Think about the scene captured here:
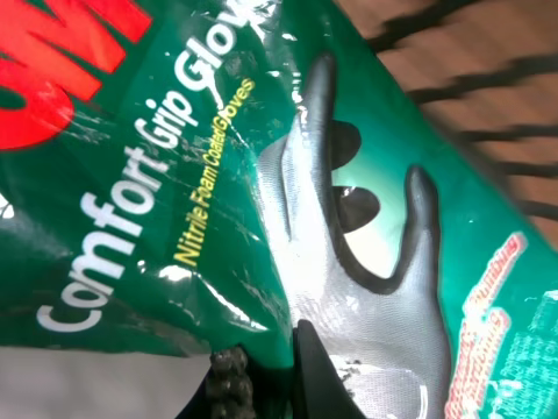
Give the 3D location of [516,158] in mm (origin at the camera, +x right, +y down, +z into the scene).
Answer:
(106, -23, 168)

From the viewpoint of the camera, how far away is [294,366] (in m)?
0.072

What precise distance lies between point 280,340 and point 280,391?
1.5 centimetres

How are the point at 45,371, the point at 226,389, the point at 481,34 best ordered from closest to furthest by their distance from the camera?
1. the point at 226,389
2. the point at 481,34
3. the point at 45,371

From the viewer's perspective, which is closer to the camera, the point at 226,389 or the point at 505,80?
the point at 226,389

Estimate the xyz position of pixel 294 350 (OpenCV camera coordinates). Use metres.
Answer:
(0.003, 0.029, 0.076)

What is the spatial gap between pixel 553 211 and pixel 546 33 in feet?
0.329

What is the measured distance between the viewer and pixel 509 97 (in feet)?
0.452

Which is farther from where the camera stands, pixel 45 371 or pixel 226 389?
pixel 45 371

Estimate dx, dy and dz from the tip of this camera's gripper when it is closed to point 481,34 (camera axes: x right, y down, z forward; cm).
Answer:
(6.5, -8.8, 2.2)

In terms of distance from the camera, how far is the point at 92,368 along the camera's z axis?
15.3 centimetres

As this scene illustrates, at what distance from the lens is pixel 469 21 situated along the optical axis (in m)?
0.115

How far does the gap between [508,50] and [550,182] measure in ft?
0.266

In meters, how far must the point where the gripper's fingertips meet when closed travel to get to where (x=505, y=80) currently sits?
0.119

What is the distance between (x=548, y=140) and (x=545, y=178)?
0.092 ft

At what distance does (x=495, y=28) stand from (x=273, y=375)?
116 mm

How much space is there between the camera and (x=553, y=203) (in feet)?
0.572

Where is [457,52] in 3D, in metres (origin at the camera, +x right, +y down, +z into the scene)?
(0.061, -0.054, 0.129)

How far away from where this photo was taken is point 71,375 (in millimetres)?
151

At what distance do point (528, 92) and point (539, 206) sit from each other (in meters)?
0.071

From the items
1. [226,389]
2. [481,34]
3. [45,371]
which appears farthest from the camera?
[45,371]

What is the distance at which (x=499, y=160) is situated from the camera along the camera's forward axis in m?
0.172

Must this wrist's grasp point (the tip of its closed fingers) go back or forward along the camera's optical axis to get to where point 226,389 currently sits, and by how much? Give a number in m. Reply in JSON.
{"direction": "back", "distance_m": 0.029}

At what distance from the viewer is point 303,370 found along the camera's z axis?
6.7 cm

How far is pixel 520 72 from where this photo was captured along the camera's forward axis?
4.90 inches

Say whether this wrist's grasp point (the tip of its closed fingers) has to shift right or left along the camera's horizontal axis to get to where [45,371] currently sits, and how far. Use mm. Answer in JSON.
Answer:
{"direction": "left", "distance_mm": 91}
